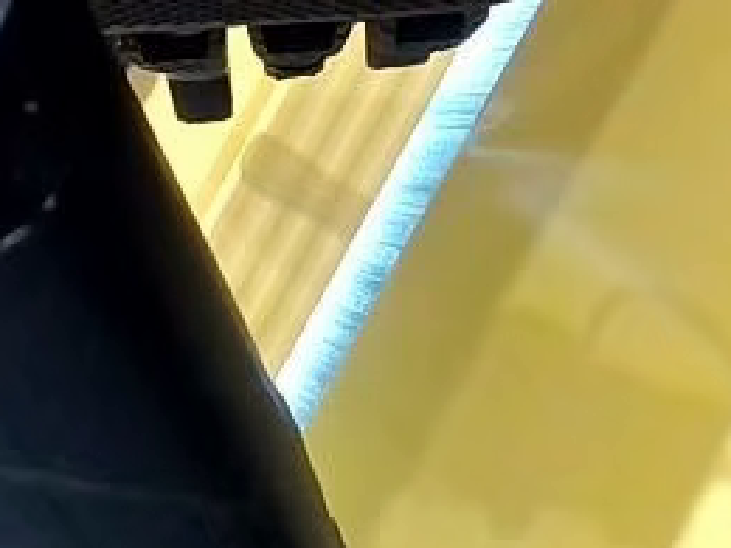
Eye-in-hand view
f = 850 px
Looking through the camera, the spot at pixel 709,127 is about sixty centimetres away.
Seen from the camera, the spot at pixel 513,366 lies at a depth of sixty-one centimetres.
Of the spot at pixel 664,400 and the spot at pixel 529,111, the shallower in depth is the spot at pixel 664,400.
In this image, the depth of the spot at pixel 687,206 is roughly fifty-eight centimetres.
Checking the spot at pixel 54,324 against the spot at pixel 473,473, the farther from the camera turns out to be the spot at pixel 473,473.
